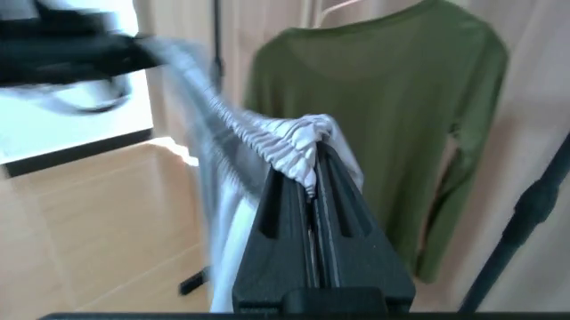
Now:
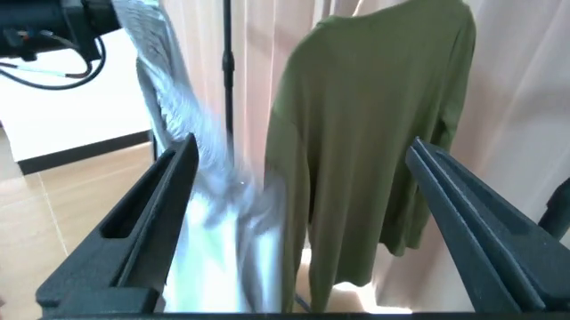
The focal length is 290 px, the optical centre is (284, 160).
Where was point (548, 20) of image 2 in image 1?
[518, 38]
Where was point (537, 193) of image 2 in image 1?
[511, 198]
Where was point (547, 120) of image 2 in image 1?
[519, 130]
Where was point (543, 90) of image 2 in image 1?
[516, 102]
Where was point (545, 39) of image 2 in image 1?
[516, 55]
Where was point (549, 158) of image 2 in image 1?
[522, 166]
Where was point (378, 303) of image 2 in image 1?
hidden
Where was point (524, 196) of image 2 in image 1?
[499, 201]
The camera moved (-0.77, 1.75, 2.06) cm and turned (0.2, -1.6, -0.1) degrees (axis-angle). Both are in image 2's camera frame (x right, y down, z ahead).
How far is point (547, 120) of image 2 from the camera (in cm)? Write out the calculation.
In image 1: (519, 130)
Lens distortion: small
Without the rotation = (519, 130) rotated by (-0.2, 1.6, 0.1) degrees = (533, 131)
Disparity in x = 533 − 547 = -14 px
Pixels from centre = 533 − 284 = 249 px
Depth = (focal length × move right − pixels from centre × move ahead) ÷ disparity = (290 × (-0.77) − 249 × 2.06) ÷ (-14) = (-223.3 − 512.94) ÷ (-14) = -736.24 ÷ (-14) = 52.6 cm
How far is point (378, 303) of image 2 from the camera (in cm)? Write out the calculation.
In image 1: hidden, so can't triangulate
Depth by eye ≈ 100.9 cm
